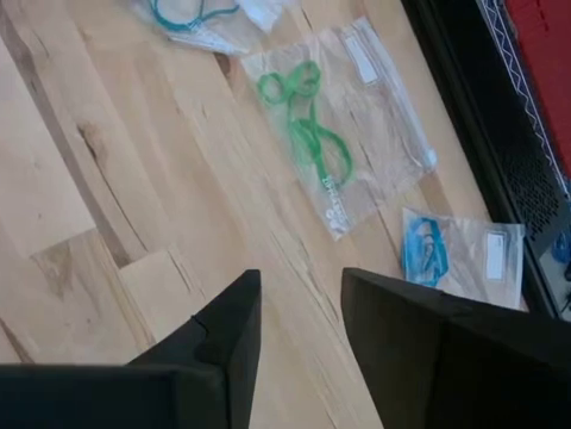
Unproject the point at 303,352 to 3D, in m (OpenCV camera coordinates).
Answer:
(0.014, 0.107, 0.300)

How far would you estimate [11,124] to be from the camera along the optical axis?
0.226 m

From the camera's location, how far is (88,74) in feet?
0.822

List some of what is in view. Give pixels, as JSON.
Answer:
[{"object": "blue bands", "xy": [426, 246]}, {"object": "green bands", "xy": [301, 110]}]

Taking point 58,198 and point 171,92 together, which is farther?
point 171,92

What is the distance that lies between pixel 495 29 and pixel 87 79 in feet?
3.690

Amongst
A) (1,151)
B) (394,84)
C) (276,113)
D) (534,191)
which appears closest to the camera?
(1,151)

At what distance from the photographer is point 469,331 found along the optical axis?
0.193ft

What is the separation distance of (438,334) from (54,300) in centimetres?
23.2

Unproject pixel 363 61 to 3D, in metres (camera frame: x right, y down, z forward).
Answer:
(0.073, -0.144, 0.367)

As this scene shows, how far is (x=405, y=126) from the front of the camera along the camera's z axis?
0.383 metres

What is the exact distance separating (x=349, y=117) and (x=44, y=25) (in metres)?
0.242

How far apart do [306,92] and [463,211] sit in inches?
8.30

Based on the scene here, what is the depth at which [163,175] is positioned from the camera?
0.266 m

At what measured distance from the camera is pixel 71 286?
23.0 cm

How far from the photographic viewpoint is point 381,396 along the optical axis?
0.075 meters

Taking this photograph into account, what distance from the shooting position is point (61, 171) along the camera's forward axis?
0.773 feet

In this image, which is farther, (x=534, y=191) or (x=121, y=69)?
(x=534, y=191)
